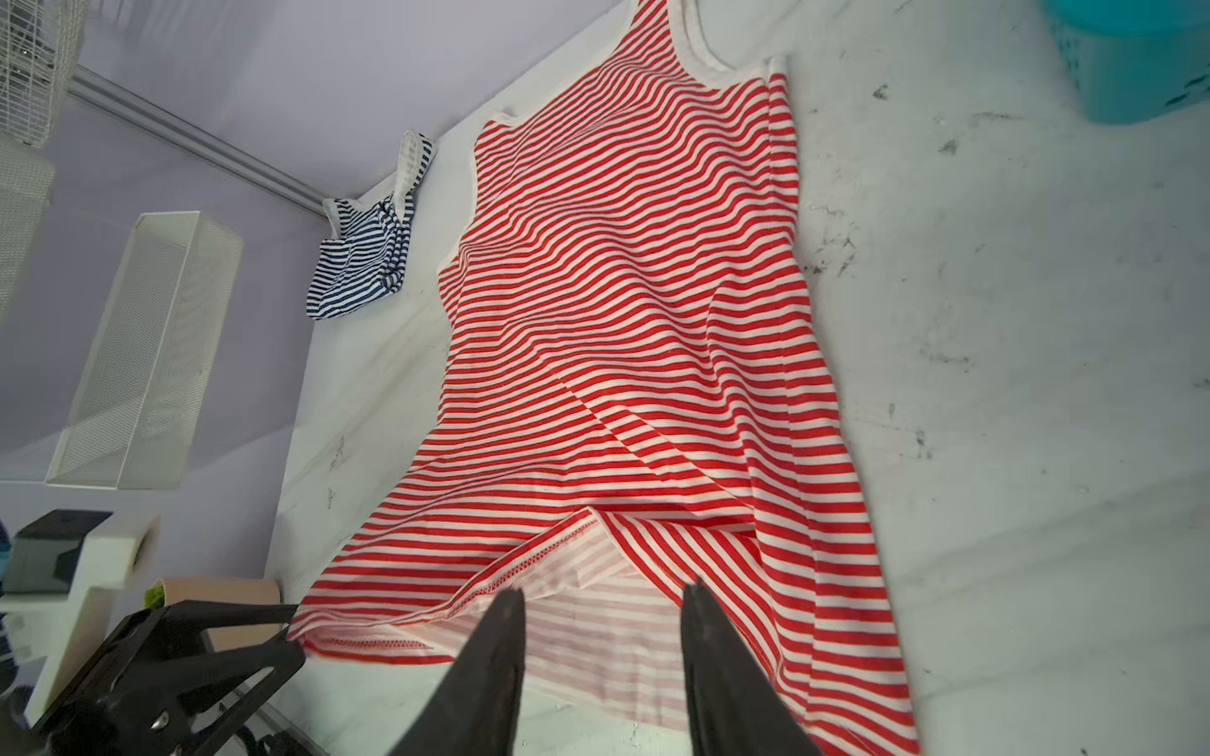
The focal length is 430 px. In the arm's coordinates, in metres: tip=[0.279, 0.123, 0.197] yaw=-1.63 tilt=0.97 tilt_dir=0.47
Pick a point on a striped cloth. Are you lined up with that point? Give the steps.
Striped cloth: pixel (632, 458)
Spot straight below the gripper: (788, 566)
Error right in the picture ≈ -0.094 m
Error up in the picture ≈ 0.060 m
Picture right, in the arm's axes = (cos(yaw), sin(yaw)) = (cos(-1.63), sin(-1.63)) = (-0.059, -0.998)
Picture up, in the arm's axes = (-sin(yaw), cos(yaw)) = (0.998, -0.059)
Move = error right × picture right + error up × picture up = -0.094 × (-0.059, -0.998) + 0.060 × (0.998, -0.059) = (0.065, 0.090) m
Goal = tip + move = (0.279, 0.123) + (0.065, 0.090) = (0.344, 0.213) m
Length of the move = √(0.065² + 0.090²) = 0.111 m
Lined up (within 0.02 m)? 0.111 ≥ 0.02, so no
